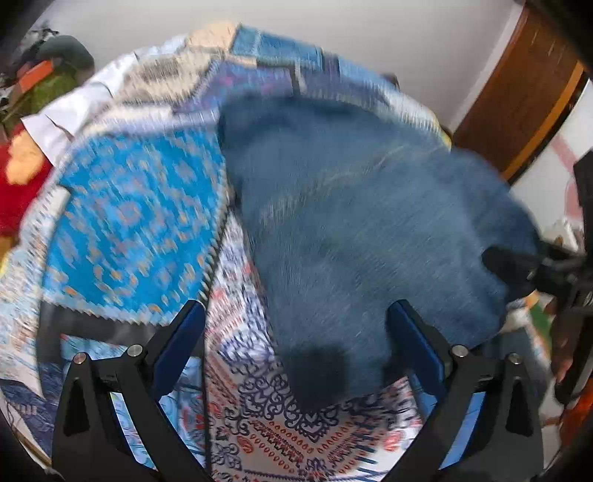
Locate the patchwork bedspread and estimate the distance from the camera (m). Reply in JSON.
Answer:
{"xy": [130, 215], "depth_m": 0.218}

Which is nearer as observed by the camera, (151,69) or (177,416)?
(177,416)

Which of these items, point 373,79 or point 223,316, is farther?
point 373,79

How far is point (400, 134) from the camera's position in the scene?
18.1 cm

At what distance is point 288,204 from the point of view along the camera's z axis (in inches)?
5.94

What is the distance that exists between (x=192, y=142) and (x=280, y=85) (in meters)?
0.208

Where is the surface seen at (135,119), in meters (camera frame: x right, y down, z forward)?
(-0.267, -0.197, 0.268)

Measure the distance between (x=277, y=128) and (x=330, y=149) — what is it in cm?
5.8

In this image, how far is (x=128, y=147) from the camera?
24.7 centimetres

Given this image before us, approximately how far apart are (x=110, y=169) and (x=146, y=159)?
0.057 meters

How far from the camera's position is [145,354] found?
0.199 ft

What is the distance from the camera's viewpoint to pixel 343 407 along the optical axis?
13.1 centimetres

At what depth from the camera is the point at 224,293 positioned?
0.192 m

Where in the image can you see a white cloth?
[70, 111]

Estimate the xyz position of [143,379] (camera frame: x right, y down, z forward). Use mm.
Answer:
(-50, 46, 51)

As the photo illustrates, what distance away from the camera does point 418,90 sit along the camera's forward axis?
4.499 feet

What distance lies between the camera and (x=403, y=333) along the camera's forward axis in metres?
0.091

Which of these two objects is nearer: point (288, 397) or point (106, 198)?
point (288, 397)

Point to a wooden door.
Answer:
[519, 96]

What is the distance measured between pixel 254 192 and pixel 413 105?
1.698 ft
